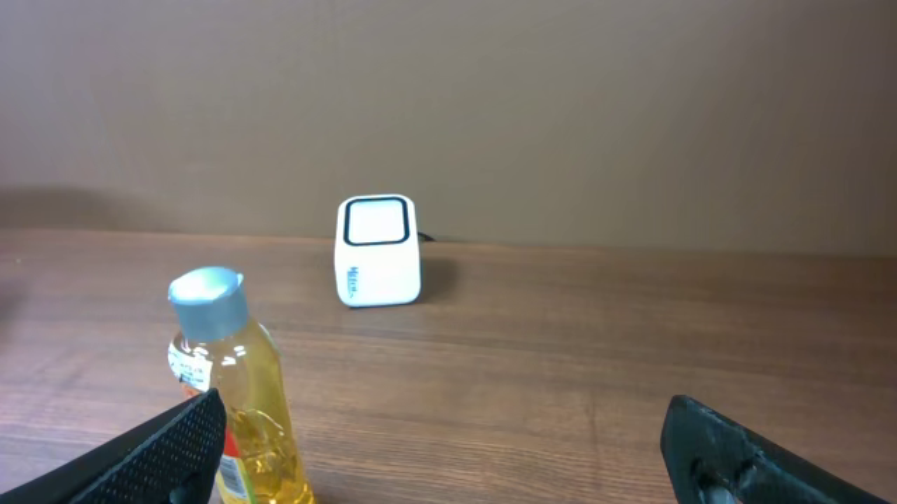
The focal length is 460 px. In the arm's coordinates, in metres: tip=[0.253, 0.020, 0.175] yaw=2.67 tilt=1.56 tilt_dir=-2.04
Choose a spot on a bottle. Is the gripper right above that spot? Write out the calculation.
Bottle: pixel (238, 406)
Spot straight below the gripper: below the image
Gap right in the image ≈ -0.098 m
Gap up in the image ≈ 0.090 m
Image right, in the arm's axes = (cos(yaw), sin(yaw)) = (cos(2.67), sin(2.67)) = (-0.891, 0.454)
Image up, in the arm's axes = (-sin(yaw), cos(yaw)) = (-0.454, -0.891)
Move = gap right · image right + gap up · image up = -0.098 · (-0.891, 0.454) + 0.090 · (-0.454, -0.891) = (0.046, -0.125) m
Goal = tip + move = (0.253, 0.020) + (0.046, -0.125) = (0.299, -0.105) m
Distance to move = √(0.046² + (-0.125)²) = 0.133 m
Lined up (within 0.02 m)? 0.133 ≥ 0.02, so no
